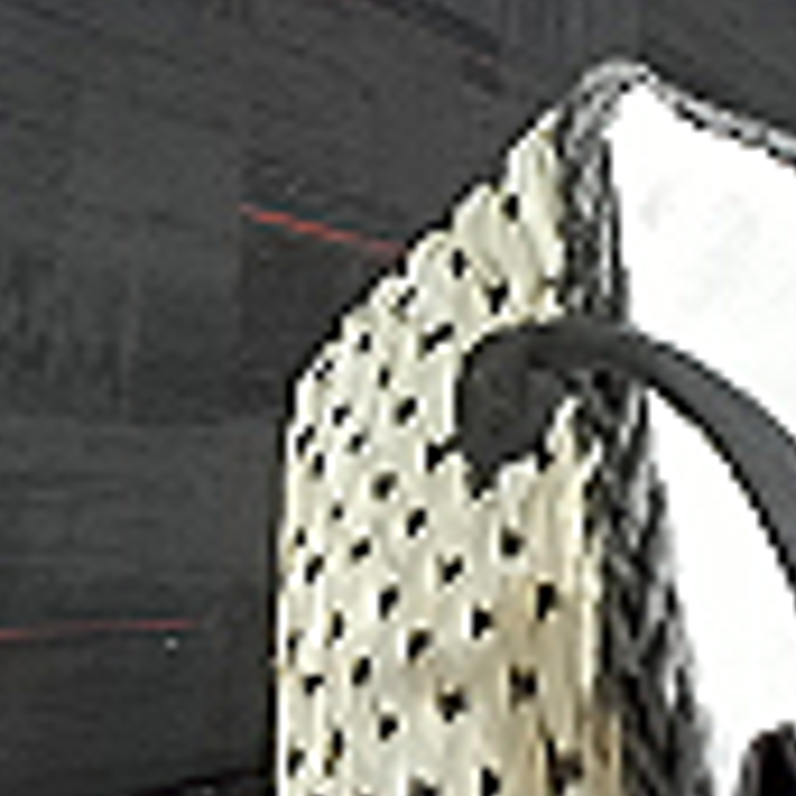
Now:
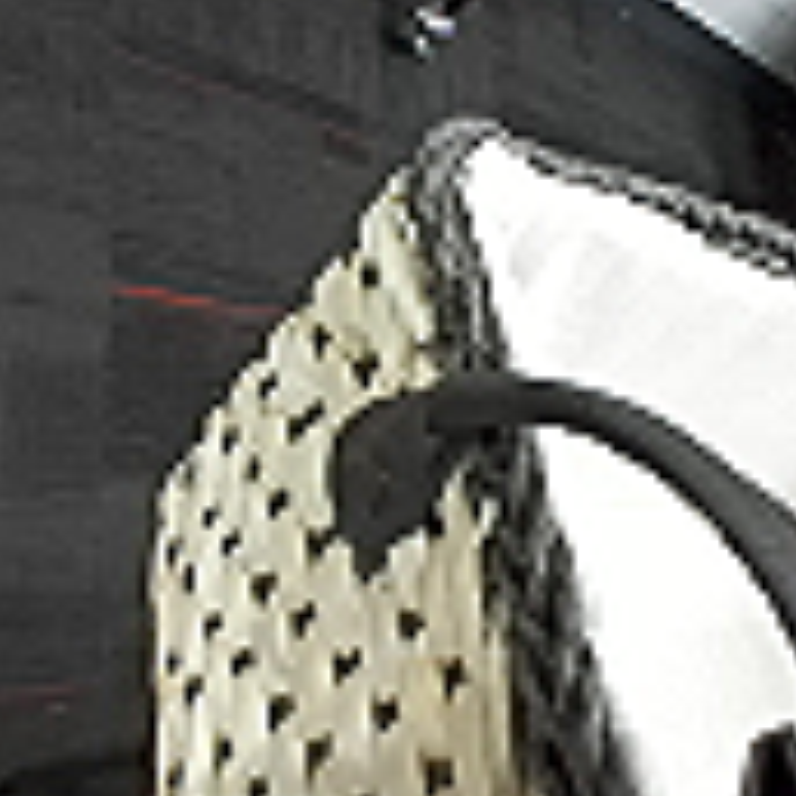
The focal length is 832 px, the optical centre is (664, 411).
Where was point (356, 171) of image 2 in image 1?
[492, 102]
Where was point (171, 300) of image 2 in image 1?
[301, 229]
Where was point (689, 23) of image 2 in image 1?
out of view
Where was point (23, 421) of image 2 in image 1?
[152, 346]
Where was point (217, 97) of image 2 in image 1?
[360, 13]
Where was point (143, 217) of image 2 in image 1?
[279, 139]
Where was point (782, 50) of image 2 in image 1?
out of view
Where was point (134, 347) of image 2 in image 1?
[263, 276]
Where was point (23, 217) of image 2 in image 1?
[163, 131]
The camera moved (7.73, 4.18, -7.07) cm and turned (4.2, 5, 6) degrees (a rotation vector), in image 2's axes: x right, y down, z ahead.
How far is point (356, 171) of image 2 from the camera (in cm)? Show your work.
Same point in image 1: (492, 102)
Lens distortion: small
With the camera's turn undone = (492, 102) rotated by (-4.2, -5, -6) degrees = (391, 186)
Shift in x = 391 - 356 = 35 px
Pixels from centre = 391 - 664 = -273 px
Depth = (focal length * move right - pixels from centre * move ahead) / shift = (832 * 7.73 - (-273) * (-7.07)) / 35 = (6431.36 - 1930.11) / 35 = 4501.25 / 35 = 128.6 cm
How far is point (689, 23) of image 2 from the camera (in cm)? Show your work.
Same point in image 1: out of view, so can't triangulate
Depth by eye ~ 205.4 cm
